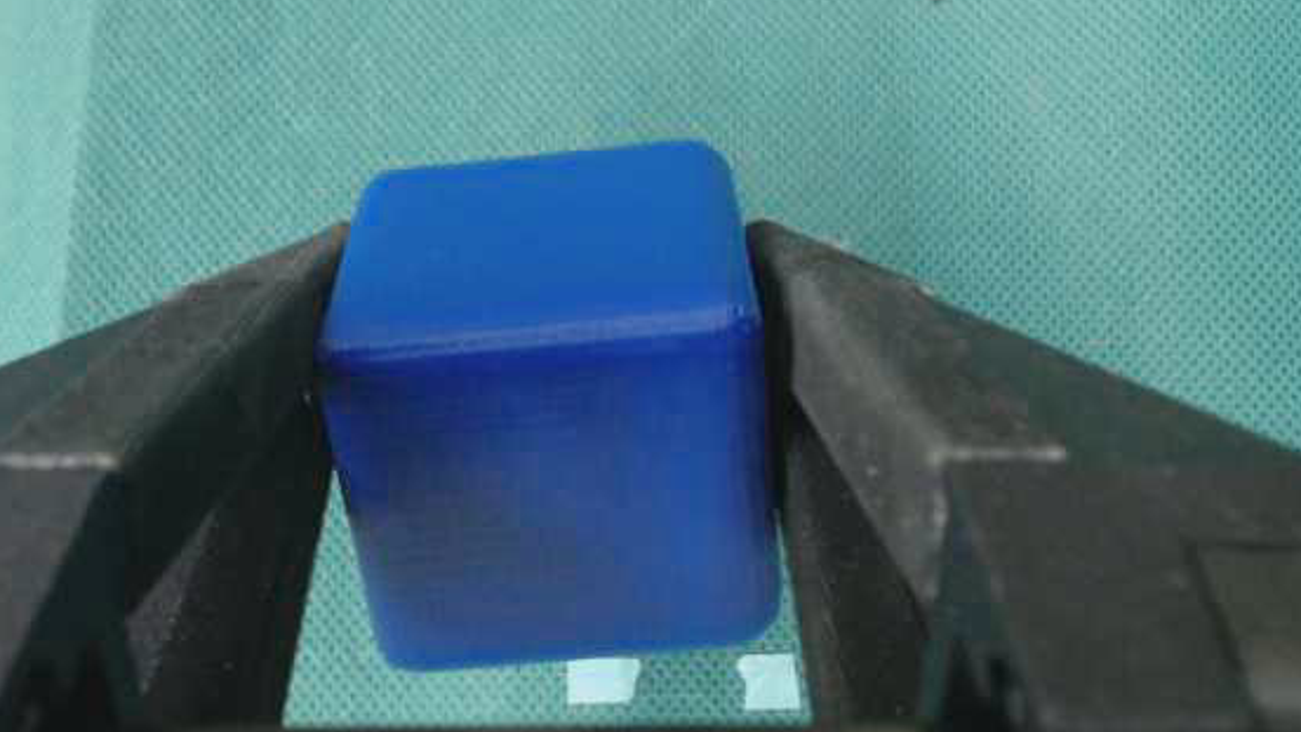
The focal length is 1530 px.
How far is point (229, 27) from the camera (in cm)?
21.9
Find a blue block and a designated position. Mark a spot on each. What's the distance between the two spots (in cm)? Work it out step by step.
Blue block: at (549, 403), depth ~ 13.3 cm
Designated position: at (601, 679), depth ~ 19.5 cm
Offset in the image plane ~ 4.3 cm
Depth offset = 19.5 - 13.3 = 6.2 cm
Straight-line distance = sqrt(offset in the image plane**2 + depth offset**2) = sqrt(4.3**2 + 6.2**2) = 7.5 cm
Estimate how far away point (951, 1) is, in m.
0.215
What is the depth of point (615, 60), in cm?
21.6
